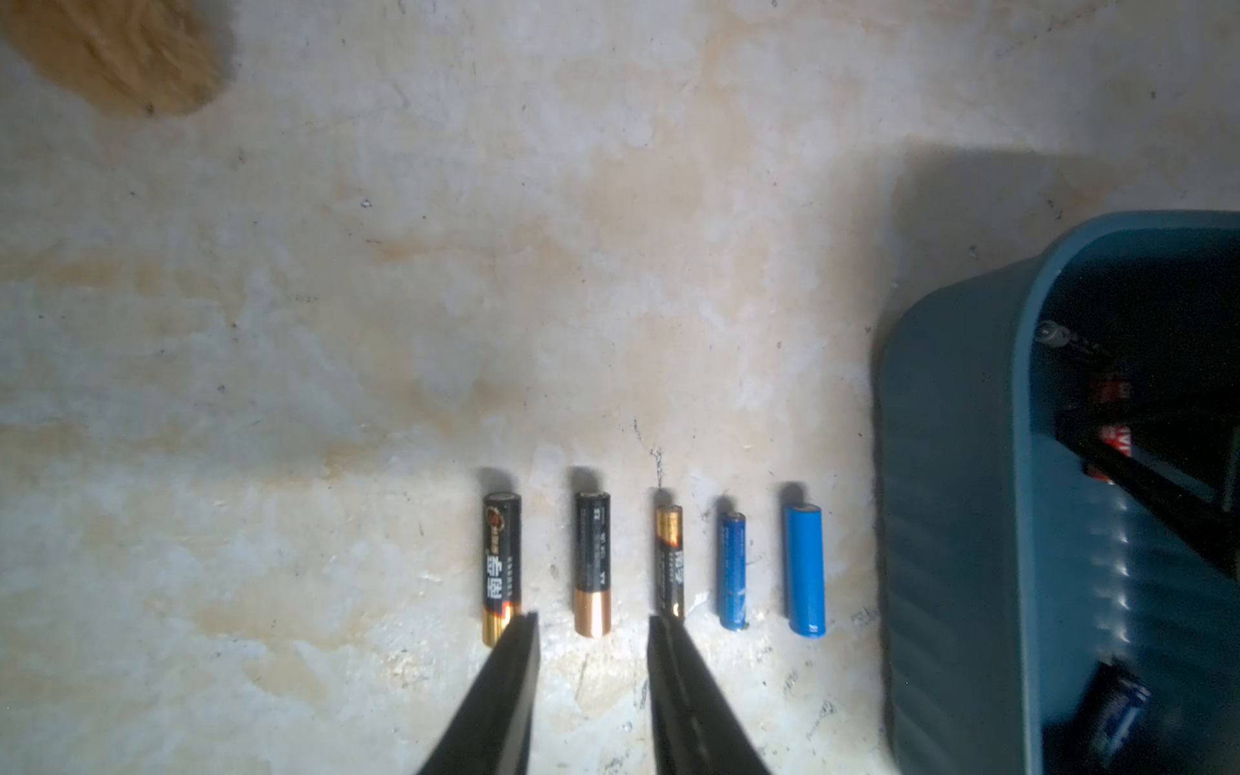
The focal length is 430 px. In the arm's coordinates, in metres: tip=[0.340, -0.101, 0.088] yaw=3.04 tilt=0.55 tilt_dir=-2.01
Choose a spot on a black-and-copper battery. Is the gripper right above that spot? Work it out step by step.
Black-and-copper battery: at (591, 574)
Where the gripper would land: (572, 545)
Offset right in the picture ≈ 0.007 m
Offset up in the picture ≈ -0.009 m
Picture right, in the arm's axes = (cos(yaw), sin(yaw)) = (cos(3.04), sin(3.04)) = (-0.995, 0.101)
Picture up, in the arm's axes = (-sin(yaw), cos(yaw)) = (-0.101, -0.995)
Move = offset right * picture right + offset up * picture up = 0.007 * (-0.995, 0.101) + (-0.009) * (-0.101, -0.995) = (-0.006, 0.010) m
Goal = tip + move = (0.340, -0.101) + (-0.006, 0.010) = (0.334, -0.091) m
Length of the move = sqrt((-0.006)^2 + 0.010^2) = 0.012 m
Lined up (within 0.02 m)? 0.012 < 0.02, so yes
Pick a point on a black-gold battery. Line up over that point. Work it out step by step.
Black-gold battery: at (501, 504)
Where the gripper would land: (572, 545)
Offset right in the picture ≈ -0.026 m
Offset up in the picture ≈ 0.015 m
Picture right, in the arm's axes = (cos(yaw), sin(yaw)) = (cos(3.04), sin(3.04)) = (-0.995, 0.101)
Picture up, in the arm's axes = (-sin(yaw), cos(yaw)) = (-0.101, -0.995)
Move = offset right * picture right + offset up * picture up = -0.026 * (-0.995, 0.101) + 0.015 * (-0.101, -0.995) = (0.024, -0.018) m
Goal = tip + move = (0.340, -0.101) + (0.024, -0.018) = (0.364, -0.119) m
Length of the move = sqrt(0.024^2 + (-0.018)^2) = 0.030 m
Lined up before the move (within 0.02 m)? 0.030 >= 0.02, so no
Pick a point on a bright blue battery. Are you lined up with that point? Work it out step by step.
Bright blue battery: at (803, 518)
Where the gripper would land: (572, 545)
Offset right in the picture ≈ 0.093 m
Offset up in the picture ≈ 0.004 m
Picture right, in the arm's axes = (cos(yaw), sin(yaw)) = (cos(3.04), sin(3.04)) = (-0.995, 0.101)
Picture up, in the arm's axes = (-sin(yaw), cos(yaw)) = (-0.101, -0.995)
Move = offset right * picture right + offset up * picture up = 0.093 * (-0.995, 0.101) + 0.004 * (-0.101, -0.995) = (-0.093, 0.005) m
Goal = tip + move = (0.340, -0.101) + (-0.093, 0.005) = (0.247, -0.096) m
Length of the move = sqrt((-0.093)^2 + 0.005^2) = 0.093 m
Lined up (within 0.02 m)? 0.093 >= 0.02, so no
